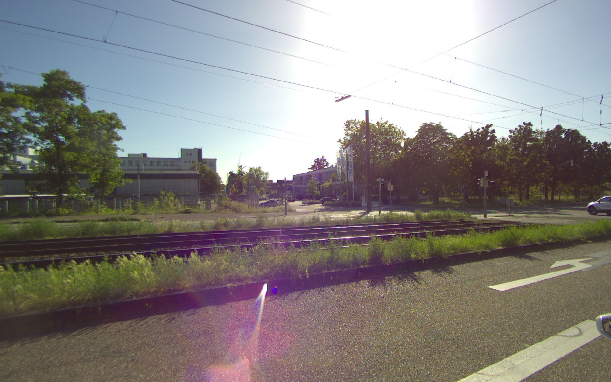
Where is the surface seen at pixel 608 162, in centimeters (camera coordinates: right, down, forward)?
(6886, -669, 7183)

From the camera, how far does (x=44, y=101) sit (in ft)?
67.4

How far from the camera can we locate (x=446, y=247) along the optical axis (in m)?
7.30

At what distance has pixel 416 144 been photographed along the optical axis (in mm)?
53018

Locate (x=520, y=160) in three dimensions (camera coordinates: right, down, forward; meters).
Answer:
(37.25, -5.54, 54.90)

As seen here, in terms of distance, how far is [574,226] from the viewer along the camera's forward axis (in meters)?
11.2

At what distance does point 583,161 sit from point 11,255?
8410cm

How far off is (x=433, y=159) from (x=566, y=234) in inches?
1500

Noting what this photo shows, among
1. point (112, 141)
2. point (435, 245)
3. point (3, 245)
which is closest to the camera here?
point (435, 245)

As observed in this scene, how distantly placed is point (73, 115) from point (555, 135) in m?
74.4

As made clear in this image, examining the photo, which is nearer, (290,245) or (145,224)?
(290,245)

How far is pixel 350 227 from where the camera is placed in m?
14.3

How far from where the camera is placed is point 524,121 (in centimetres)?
5247

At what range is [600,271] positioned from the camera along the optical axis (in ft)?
20.2

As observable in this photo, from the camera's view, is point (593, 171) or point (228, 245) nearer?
point (228, 245)

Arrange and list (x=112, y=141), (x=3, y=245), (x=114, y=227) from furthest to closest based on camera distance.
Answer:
(x=112, y=141)
(x=114, y=227)
(x=3, y=245)

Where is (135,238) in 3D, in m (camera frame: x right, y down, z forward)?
(-5.47, 1.37, 9.95)

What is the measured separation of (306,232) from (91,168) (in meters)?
20.7

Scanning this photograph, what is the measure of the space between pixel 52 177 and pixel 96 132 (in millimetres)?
4181

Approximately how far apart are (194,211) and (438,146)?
38109 mm

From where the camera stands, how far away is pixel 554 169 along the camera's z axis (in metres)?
59.6

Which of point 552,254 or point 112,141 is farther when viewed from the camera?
point 112,141

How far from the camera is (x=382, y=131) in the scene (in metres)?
65.6
